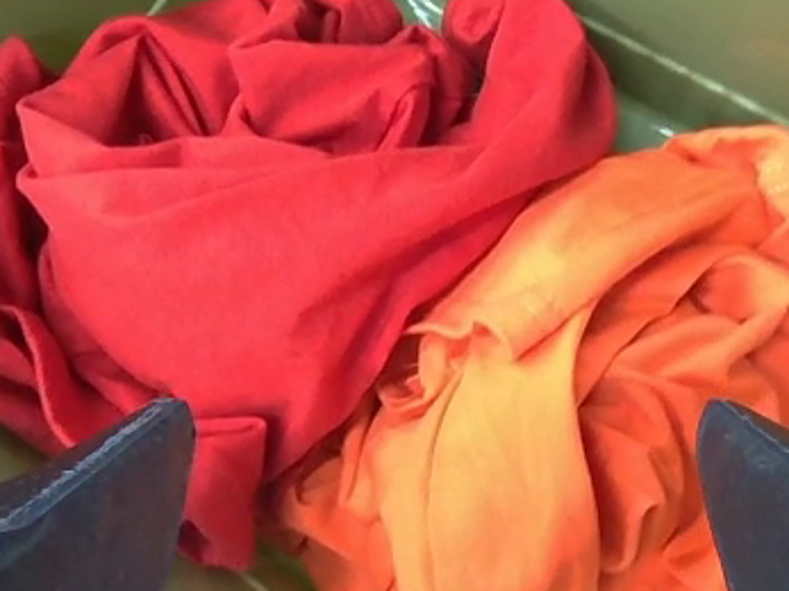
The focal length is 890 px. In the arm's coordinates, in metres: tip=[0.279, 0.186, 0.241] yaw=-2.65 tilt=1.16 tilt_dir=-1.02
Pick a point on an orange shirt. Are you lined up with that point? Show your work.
Orange shirt: pixel (505, 512)
Spot straight below the gripper: (500, 480)
Offset right in the image: about 0.001 m
Offset up in the image: about -0.009 m
Image right, in the arm's axes = (cos(yaw), sin(yaw)) = (cos(-2.65), sin(-2.65)) = (-0.882, -0.472)
Image up, in the arm's axes = (-sin(yaw), cos(yaw)) = (0.472, -0.882)
Move = offset right * image right + offset up * image up = 0.001 * (-0.882, -0.472) + (-0.009) * (0.472, -0.882) = (-0.005, 0.007) m
Goal = tip + move = (0.279, 0.186) + (-0.005, 0.007) = (0.274, 0.193) m
Distance to move = sqrt((-0.005)^2 + 0.007^2) = 0.009 m
Lined up (within 0.02 m)? 0.009 < 0.02, so yes
